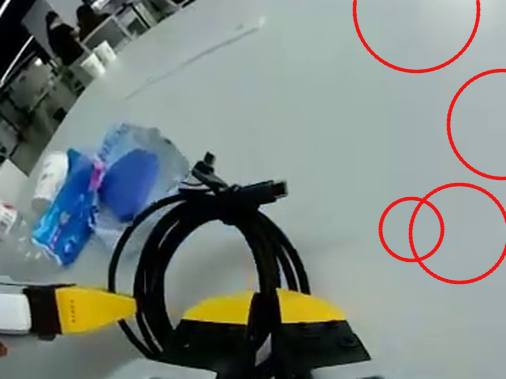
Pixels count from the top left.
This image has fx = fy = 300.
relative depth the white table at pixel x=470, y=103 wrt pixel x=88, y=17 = -214 cm
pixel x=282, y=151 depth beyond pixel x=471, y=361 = 13 cm
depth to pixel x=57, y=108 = 377 cm
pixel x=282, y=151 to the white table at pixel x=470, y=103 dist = 14 cm
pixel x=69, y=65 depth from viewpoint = 269 cm
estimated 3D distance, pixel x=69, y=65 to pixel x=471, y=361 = 372 cm
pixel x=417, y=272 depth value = 12 cm
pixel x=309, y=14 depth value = 34 cm
